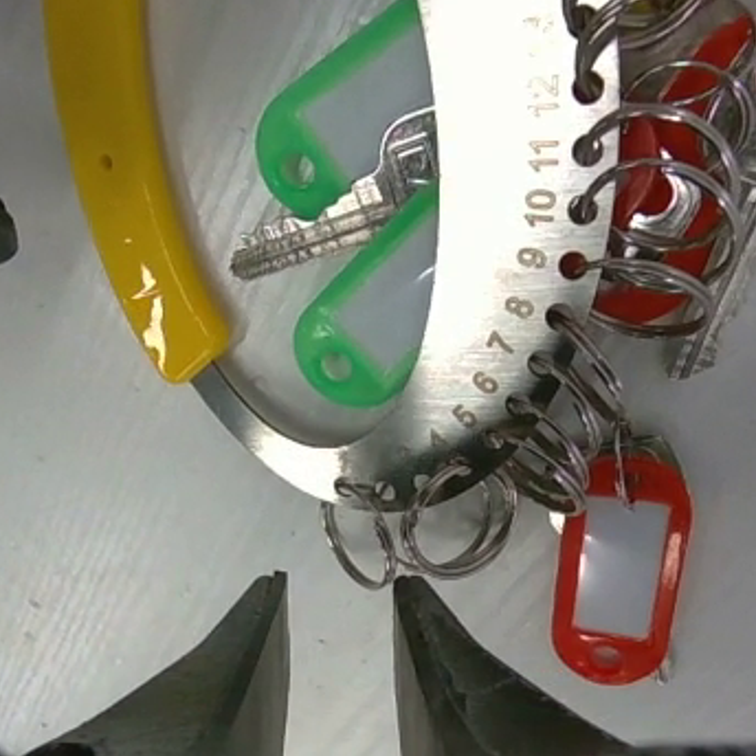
Operator: Moving forward 10 cm along where it's aimed, does the hand stay short of the small silver key @ (280,245)? Answer yes or no.
Robot: No
Operator: How far left or right should I steer the arm to line up with the small silver key @ (280,245)? A rough figure will do.
Robot: 1 cm to the left
Operator: Would the gripper have to move left or right to meet the yellow segment @ (95,3)?
Robot: Left
